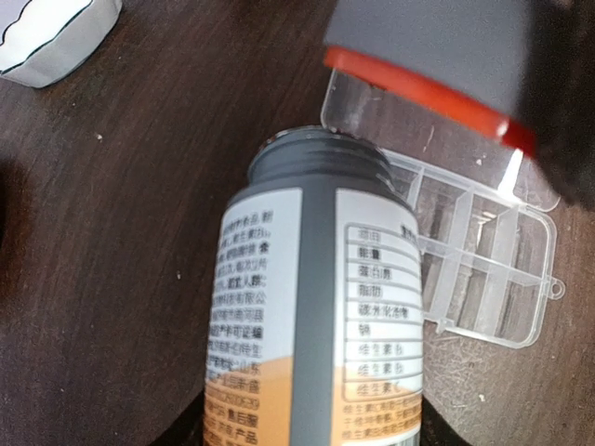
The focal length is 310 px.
Of the two, the point at column 458, row 366 and the point at column 231, row 229, the farther is the point at column 458, row 366.
When the point at column 379, row 111 and the point at column 344, row 333 are compared by distance to the camera, the closer is the point at column 344, row 333.
From the look of it, the point at column 297, row 181 is 6 cm from the camera.
The Euclidean distance from the point at column 344, row 333 to the point at column 458, row 366 measures 11 cm.
The point at column 146, row 210 sits 15 cm from the camera.
